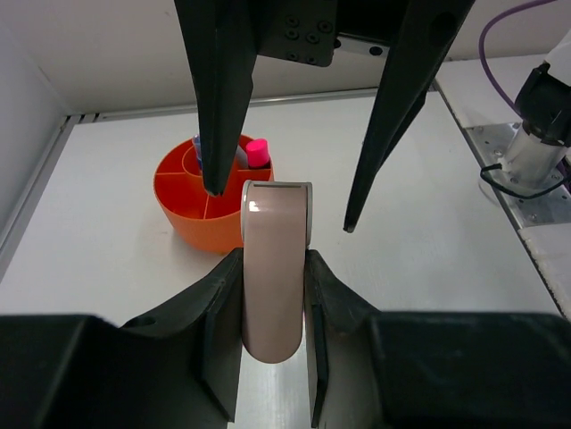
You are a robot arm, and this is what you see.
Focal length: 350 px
Prompt: Need depth of the spot at pixel column 508, row 189 from the camera. Reply in plain English.
Response: Depth: 19.0 inches.

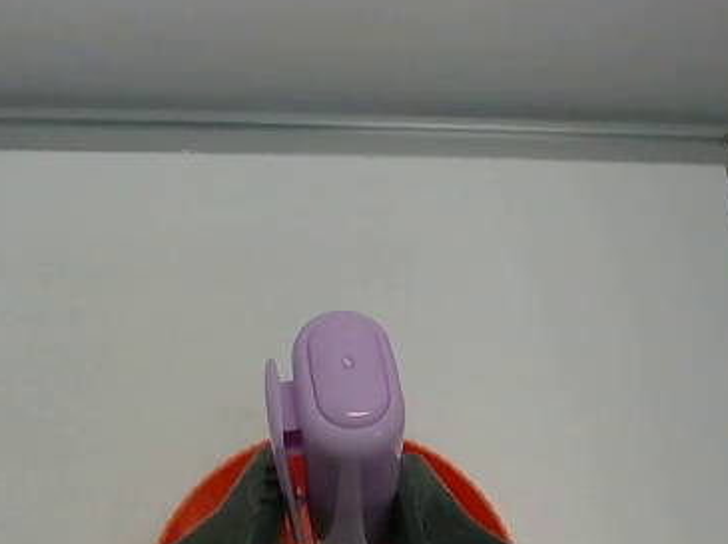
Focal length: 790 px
Prompt: Need depth of the spot at pixel column 220, row 331 from the camera. Reply in plain English.
Response: Depth: 17.8 inches.

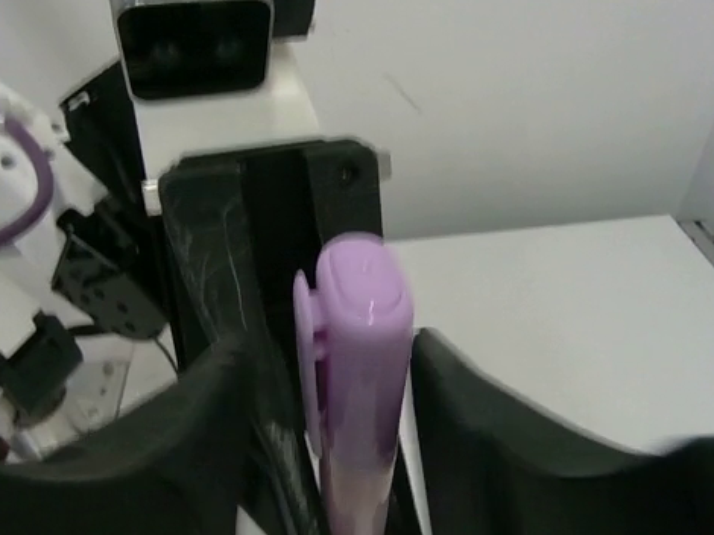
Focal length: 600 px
Prompt: Need depth of the spot at pixel column 543, row 23 from the camera. Reply in plain English.
Response: Depth: 28.6 inches.

